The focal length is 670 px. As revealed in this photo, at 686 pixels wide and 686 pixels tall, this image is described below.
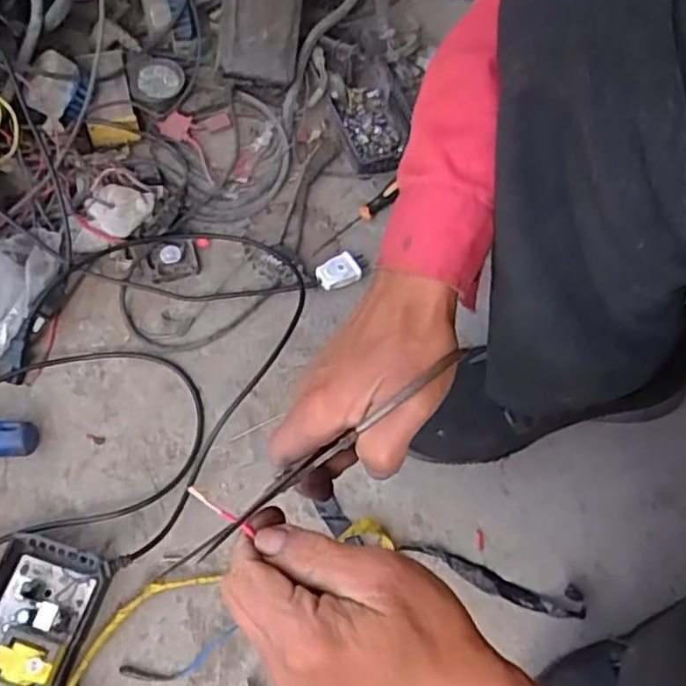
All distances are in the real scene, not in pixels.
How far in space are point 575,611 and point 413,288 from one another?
0.363m

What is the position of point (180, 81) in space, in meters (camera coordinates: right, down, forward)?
(-0.189, -0.306, 0.771)

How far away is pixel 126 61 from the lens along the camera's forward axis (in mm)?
767

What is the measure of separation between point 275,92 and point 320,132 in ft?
0.251

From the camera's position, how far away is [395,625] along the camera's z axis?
28.8 centimetres

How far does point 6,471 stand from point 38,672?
7.13 inches

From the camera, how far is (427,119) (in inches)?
15.49

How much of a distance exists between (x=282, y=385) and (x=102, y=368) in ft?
0.579

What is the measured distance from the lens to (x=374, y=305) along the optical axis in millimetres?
375

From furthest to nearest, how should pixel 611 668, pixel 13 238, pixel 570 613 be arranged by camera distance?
pixel 13 238
pixel 570 613
pixel 611 668

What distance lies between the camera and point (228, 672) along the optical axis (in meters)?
0.545

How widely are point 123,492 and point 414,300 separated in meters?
0.372

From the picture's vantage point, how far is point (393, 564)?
0.303 metres

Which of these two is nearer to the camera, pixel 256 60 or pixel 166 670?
pixel 166 670

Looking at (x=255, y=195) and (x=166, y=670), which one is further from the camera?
(x=255, y=195)

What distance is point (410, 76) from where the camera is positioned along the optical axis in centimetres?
81.6

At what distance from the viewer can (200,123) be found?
77.6 centimetres

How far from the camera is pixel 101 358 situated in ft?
2.128

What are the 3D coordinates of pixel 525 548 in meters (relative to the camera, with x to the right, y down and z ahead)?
(0.159, 0.179, 0.600)

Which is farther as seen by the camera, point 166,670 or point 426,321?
point 166,670

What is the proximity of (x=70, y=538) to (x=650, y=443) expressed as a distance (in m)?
0.534

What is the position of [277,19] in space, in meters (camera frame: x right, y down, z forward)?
(-0.074, -0.365, 0.748)

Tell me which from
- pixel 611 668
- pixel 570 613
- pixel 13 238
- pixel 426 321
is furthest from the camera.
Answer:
pixel 13 238
